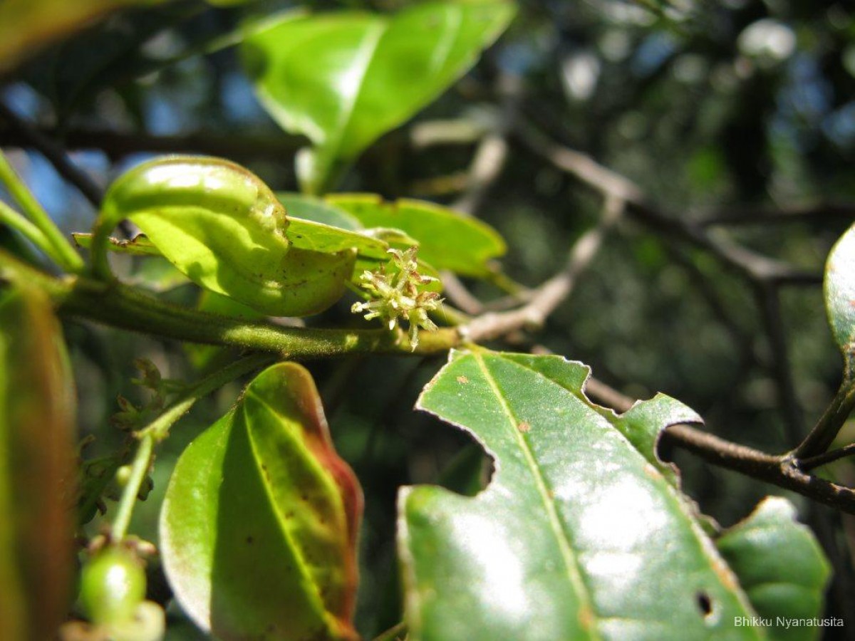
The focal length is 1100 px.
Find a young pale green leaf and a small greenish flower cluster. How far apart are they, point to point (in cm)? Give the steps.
Young pale green leaf: at (222, 233), depth ≈ 11.3 cm
Small greenish flower cluster: at (399, 294), depth ≈ 12.2 cm
Offset in the image plane ≈ 1.9 cm
Depth offset = 12.2 - 11.3 = 0.9 cm
Straight-line distance = √(offset in the image plane² + depth offset²) = √(1.9² + 0.9²) = 2.1 cm
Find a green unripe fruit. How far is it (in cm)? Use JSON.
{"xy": [112, 585], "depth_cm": 9.4}
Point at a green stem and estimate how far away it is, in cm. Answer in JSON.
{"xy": [162, 432], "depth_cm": 10.6}
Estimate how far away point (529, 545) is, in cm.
10.4
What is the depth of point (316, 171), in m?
0.182
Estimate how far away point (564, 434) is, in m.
0.116
